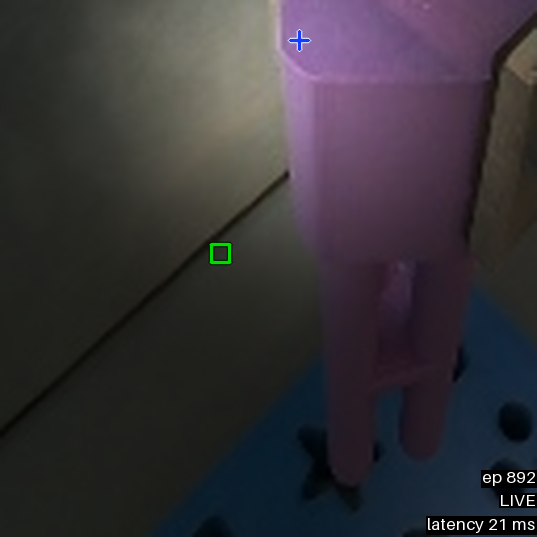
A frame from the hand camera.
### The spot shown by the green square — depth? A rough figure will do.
roughly 48 cm

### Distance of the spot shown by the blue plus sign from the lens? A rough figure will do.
roughly 13 cm

